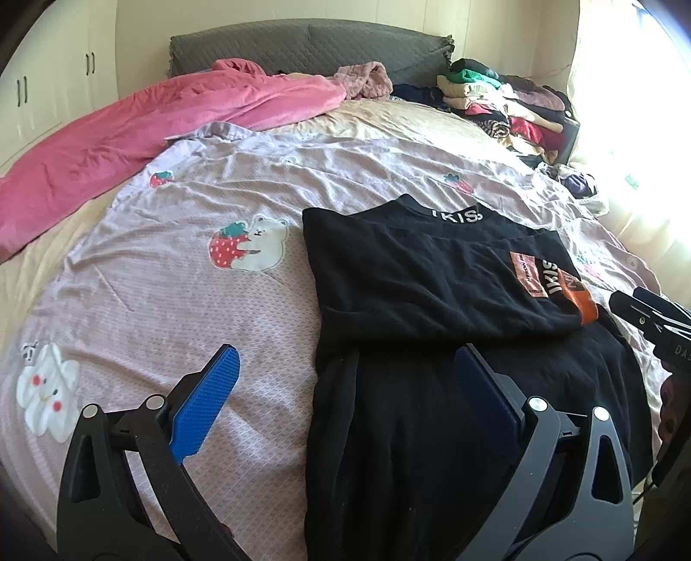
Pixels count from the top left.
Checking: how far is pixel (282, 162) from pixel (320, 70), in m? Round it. ~1.63 meters
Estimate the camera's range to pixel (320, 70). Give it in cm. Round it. ~147 centimeters
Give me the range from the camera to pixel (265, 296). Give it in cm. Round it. ~23 centimeters
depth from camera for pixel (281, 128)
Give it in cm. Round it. ~70 centimeters
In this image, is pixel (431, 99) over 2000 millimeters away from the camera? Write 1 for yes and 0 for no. 0
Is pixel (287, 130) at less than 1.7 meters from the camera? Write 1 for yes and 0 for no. 1
